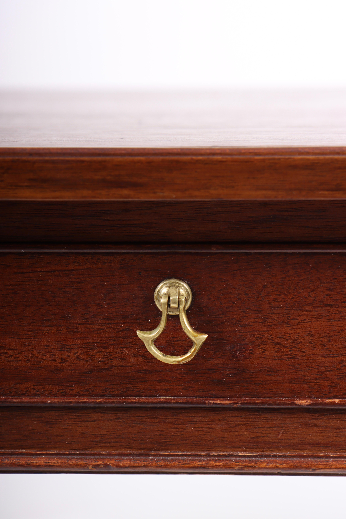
(1) What distance is pixel (39, 367) from the camera at?
Solution: Looks like 38.3 cm.
(2) depth check: pixel (278, 206) vs pixel (113, 439), which is farther
Solution: Looks like pixel (113, 439).
(3) What's the straight distance from the brass backplate rosette @ (167, 289) over to pixel (39, 367)?
Solution: About 9.6 cm, straight-line.
(4) Is the brass backplate rosette @ (167, 289) less than 55 cm away from where the picture was taken? Yes or no?
Solution: Yes.
